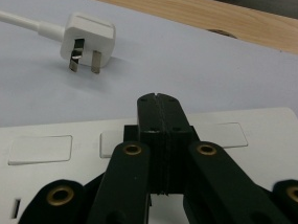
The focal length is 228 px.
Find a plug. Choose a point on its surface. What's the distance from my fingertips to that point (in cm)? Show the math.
Where the fingertips would meet: pixel (154, 111), depth ≈ 11.2 cm
Plug: pixel (88, 36), depth ≈ 15.7 cm
Forward = object depth − fingertip depth = 15.7 − 11.2 = 4.5 cm
Right of the fingertips ≈ -4.2 cm
Down from the fingertips ≈ -4.9 cm
Distance = √(forward² + right² + down²) = √(4.5² + (-4.2)² + (-4.9)²) = 7.9 cm
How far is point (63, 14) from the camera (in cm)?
23.3
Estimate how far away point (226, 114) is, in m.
0.124
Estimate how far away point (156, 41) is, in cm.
20.5
